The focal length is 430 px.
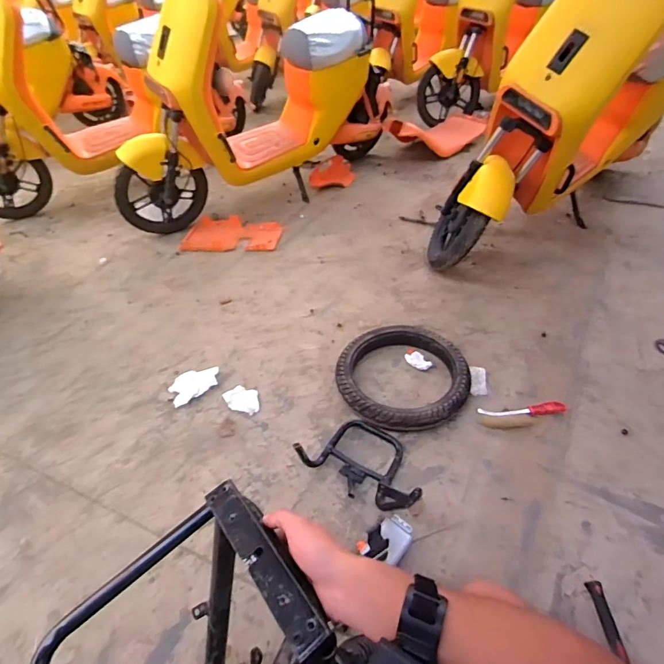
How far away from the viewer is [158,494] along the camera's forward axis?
98.2 cm

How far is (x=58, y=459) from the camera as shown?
1085 mm

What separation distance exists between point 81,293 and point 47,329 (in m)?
0.210

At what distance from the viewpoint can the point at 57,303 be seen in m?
1.518

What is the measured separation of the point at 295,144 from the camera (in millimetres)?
1906

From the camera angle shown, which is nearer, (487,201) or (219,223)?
(487,201)

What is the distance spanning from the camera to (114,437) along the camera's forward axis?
1.122 m

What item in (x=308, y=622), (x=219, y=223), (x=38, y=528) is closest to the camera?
(x=308, y=622)

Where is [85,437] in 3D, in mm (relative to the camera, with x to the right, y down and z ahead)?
(-644, 276, 1126)

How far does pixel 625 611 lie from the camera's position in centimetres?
80.7

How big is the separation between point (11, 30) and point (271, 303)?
136.3cm

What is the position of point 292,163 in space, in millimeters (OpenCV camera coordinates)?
(-179, -752, 1926)

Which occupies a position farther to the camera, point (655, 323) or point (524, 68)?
point (655, 323)

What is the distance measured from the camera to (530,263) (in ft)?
5.162

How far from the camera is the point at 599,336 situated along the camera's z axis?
1305mm

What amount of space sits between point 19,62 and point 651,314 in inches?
95.41

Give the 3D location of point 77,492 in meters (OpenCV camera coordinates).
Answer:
(-0.596, 0.376, 1.009)

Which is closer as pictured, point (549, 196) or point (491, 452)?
point (491, 452)

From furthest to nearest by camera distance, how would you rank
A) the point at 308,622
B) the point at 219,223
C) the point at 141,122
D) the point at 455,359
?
the point at 141,122 → the point at 219,223 → the point at 455,359 → the point at 308,622

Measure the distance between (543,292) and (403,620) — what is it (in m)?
1.356

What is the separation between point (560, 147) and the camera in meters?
1.291

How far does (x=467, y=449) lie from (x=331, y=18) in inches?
65.80

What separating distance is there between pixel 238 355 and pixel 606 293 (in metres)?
1.249
